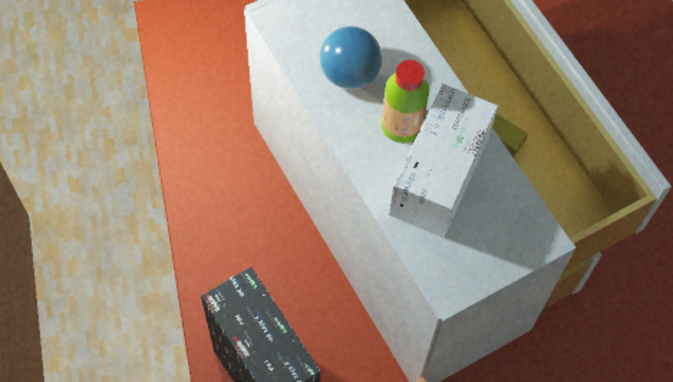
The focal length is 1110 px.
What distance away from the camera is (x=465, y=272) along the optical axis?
117.3 centimetres

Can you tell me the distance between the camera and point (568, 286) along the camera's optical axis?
4.593ft

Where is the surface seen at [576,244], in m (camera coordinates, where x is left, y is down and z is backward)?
(-0.270, 0.061, -1.237)

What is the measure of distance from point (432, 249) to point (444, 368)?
224 millimetres

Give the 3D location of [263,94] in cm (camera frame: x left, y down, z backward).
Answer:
(9.2, -12.3, -142.1)

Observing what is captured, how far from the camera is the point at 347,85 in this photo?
1232mm

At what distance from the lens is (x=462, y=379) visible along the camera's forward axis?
1.40m

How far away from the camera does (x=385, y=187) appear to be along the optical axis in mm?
1215

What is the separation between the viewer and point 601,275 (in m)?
1.47

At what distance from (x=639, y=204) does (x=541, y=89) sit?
0.703 feet

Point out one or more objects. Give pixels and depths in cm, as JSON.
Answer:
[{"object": "bottle", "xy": [405, 102], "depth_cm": 116.6}, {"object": "box", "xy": [442, 160], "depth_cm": 114.8}]

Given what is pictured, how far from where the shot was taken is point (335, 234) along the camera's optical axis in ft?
4.62

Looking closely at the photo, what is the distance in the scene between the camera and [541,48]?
4.395 ft
